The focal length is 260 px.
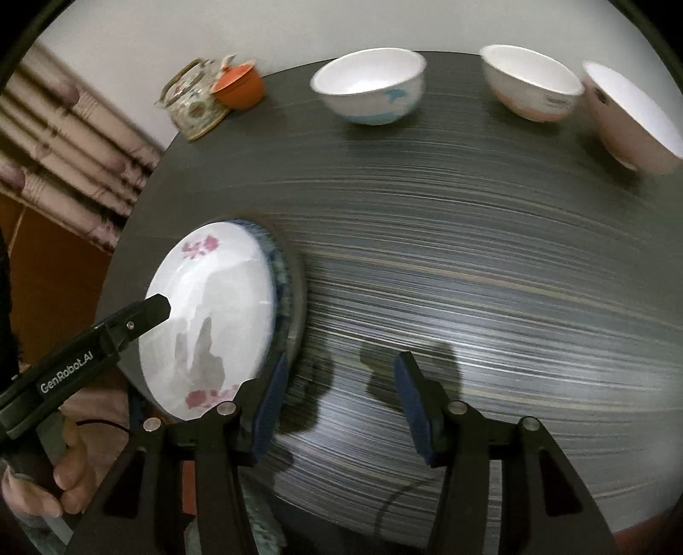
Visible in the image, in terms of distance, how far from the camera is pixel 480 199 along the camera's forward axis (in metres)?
0.181

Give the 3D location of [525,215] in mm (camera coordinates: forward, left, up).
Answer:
(165, -146, 59)

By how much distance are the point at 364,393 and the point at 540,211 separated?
0.197m

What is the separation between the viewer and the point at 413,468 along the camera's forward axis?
0.465 ft

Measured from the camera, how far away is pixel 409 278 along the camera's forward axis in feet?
0.596

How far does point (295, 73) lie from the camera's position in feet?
1.128

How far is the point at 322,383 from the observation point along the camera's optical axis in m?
0.179

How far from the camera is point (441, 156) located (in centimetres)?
20.2

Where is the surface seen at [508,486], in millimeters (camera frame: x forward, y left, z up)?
(51, -51, -60)

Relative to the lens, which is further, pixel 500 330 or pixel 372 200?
pixel 372 200

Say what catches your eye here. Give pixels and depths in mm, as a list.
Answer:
- table [469,265]: 170 mm
- flowered plate [213,308]: 218 mm

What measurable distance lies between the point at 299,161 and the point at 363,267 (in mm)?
146

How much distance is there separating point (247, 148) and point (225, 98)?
0.129m

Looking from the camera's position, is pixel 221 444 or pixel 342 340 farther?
pixel 342 340

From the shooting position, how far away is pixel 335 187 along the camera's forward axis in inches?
8.91

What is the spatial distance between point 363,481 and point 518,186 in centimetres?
25.9

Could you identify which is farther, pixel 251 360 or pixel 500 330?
pixel 251 360

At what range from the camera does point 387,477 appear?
0.145 metres
